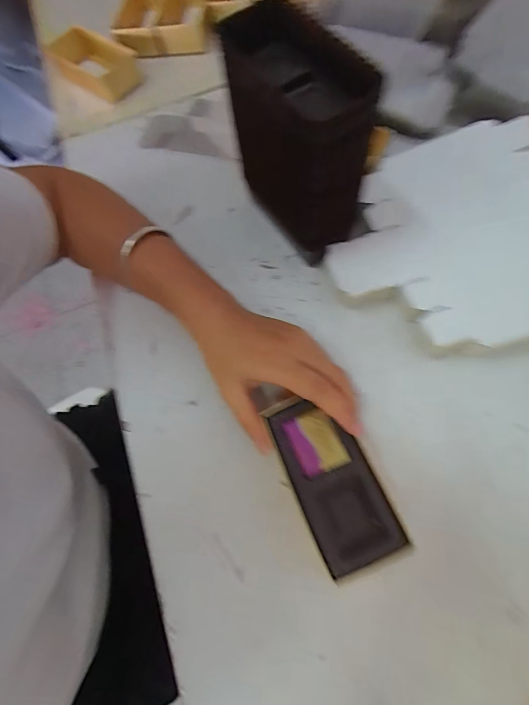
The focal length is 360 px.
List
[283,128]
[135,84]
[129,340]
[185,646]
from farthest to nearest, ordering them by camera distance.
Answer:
[135,84] > [129,340] > [283,128] > [185,646]

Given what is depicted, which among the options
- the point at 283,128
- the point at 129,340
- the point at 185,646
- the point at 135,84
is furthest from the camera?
the point at 135,84

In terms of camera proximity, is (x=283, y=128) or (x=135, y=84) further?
(x=135, y=84)

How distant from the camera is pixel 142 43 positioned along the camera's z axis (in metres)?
0.462

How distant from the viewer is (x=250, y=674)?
232mm

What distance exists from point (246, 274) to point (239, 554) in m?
0.233

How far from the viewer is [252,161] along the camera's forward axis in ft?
1.161

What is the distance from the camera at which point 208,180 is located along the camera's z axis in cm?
40.6

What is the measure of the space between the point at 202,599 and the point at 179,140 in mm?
449

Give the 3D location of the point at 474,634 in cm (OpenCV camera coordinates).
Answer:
(13.3, 17.9, 22.6)

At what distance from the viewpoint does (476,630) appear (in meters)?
0.226

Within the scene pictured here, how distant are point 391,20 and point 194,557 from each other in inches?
21.78

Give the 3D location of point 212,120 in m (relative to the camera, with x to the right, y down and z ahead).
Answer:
(-0.060, -0.270, 0.413)

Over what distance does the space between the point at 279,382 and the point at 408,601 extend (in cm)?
17.1

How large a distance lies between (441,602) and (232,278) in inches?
11.66

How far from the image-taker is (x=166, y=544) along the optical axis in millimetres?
259

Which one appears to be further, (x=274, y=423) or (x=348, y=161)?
(x=348, y=161)

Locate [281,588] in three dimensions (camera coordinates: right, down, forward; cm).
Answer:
(1.2, 16.1, 24.3)

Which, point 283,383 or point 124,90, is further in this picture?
point 124,90

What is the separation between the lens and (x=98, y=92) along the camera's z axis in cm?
44.7

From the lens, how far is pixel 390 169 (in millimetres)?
324

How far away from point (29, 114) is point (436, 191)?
2.850 feet

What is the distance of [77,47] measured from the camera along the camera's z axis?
46.5 centimetres
